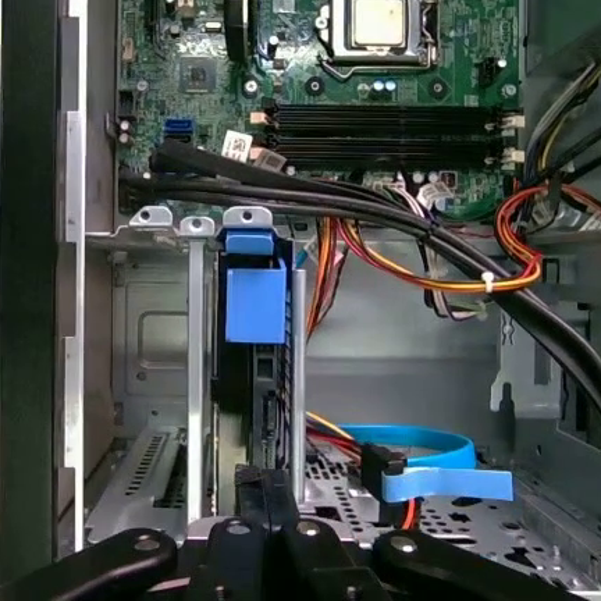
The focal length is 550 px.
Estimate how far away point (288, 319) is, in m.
0.205
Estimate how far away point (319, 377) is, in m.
0.353
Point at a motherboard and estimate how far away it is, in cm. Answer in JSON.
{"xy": [345, 52], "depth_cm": 33.2}
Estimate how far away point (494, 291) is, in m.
0.251
